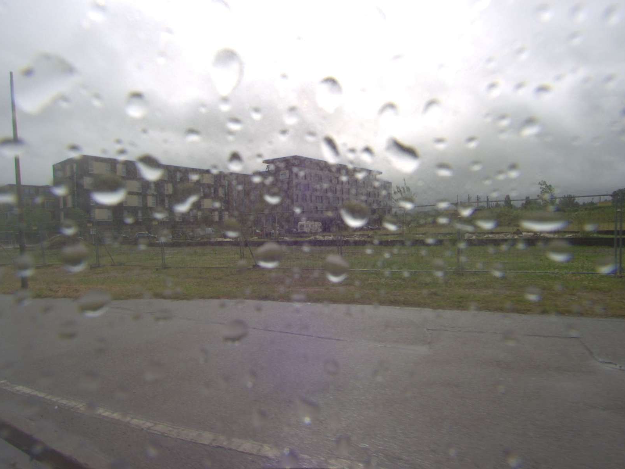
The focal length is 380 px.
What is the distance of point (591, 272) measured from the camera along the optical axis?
33.8 feet

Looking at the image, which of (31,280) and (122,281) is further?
(31,280)

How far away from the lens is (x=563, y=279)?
925 cm

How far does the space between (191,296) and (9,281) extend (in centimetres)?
732

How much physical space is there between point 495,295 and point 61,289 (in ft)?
33.1

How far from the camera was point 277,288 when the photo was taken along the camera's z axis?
9.30 m

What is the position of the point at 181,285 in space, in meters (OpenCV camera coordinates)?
(-3.26, 1.23, 9.44)

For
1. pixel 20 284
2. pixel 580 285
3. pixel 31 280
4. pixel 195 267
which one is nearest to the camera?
pixel 580 285

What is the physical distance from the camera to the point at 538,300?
6.59 metres

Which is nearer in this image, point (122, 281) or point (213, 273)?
point (122, 281)

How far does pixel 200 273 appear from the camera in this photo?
1268 centimetres

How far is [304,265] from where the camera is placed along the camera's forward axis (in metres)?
13.8

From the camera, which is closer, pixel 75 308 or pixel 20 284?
pixel 75 308

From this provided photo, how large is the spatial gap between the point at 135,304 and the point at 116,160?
8104 cm

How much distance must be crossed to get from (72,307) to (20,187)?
14.2ft

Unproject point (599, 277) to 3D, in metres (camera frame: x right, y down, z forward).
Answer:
(6.92, 1.00, 9.50)

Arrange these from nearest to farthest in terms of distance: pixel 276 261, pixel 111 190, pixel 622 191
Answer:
pixel 622 191
pixel 276 261
pixel 111 190

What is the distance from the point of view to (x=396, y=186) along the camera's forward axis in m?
37.7

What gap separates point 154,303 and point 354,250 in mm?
17930

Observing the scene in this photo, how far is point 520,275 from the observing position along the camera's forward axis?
10.0 metres

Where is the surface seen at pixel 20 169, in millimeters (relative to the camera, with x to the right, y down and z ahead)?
(-7546, -1615, 9668)

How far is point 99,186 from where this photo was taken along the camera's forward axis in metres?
75.3

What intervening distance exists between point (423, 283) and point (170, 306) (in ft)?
18.5
